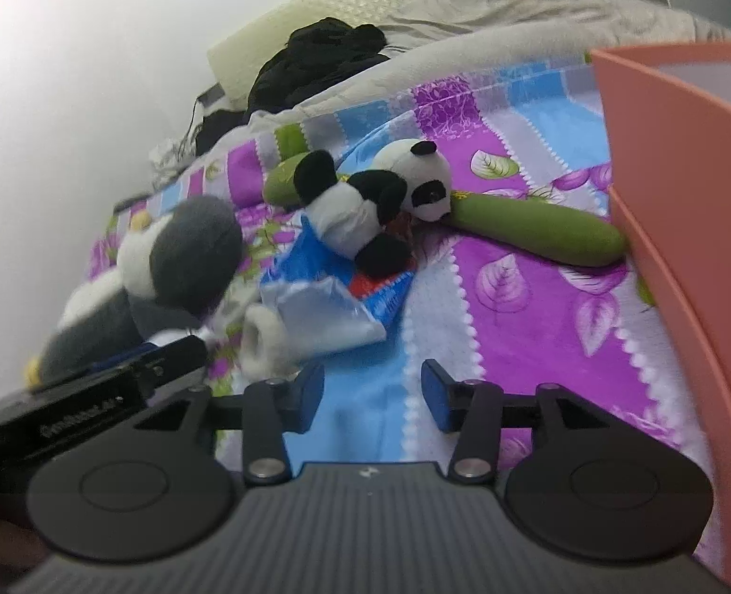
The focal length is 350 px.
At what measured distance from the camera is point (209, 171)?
0.54m

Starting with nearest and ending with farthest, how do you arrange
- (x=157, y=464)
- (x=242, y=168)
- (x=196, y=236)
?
(x=157, y=464) → (x=196, y=236) → (x=242, y=168)

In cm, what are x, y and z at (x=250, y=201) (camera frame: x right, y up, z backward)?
(-18.1, 14.7, -51.3)

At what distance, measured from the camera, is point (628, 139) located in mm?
120

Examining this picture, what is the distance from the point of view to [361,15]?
50.01 inches

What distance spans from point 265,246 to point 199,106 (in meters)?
1.85

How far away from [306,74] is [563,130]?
694 mm

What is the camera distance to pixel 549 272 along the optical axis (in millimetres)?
191

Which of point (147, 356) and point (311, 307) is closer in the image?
point (147, 356)

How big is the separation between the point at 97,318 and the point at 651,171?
0.44 m

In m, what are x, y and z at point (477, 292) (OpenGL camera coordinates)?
(0.068, 0.002, -0.206)

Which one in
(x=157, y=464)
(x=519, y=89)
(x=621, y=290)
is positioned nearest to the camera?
(x=157, y=464)

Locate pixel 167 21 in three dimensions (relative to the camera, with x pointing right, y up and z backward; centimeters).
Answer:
(-113.1, 153.9, -126.4)

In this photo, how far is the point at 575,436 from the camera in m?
0.07

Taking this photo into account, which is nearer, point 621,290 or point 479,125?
point 621,290

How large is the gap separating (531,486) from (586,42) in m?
0.55

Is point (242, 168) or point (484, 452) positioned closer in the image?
point (484, 452)

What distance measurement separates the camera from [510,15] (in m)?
0.55

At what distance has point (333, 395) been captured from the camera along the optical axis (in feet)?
0.65

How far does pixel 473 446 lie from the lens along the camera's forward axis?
0.227 feet

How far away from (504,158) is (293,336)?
245mm

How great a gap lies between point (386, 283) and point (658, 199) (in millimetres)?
173

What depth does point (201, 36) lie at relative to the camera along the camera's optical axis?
4.474ft
